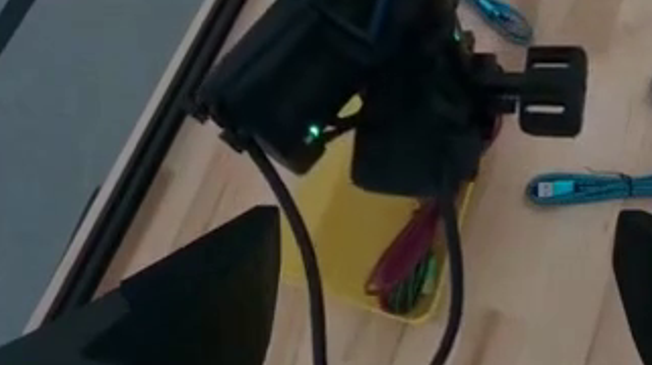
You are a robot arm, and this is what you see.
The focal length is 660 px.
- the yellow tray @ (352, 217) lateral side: left
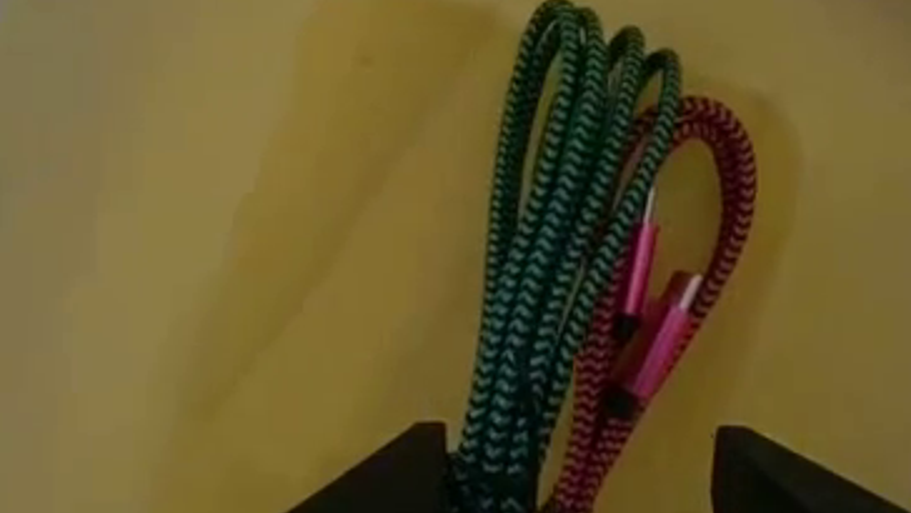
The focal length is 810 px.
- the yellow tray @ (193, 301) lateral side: left
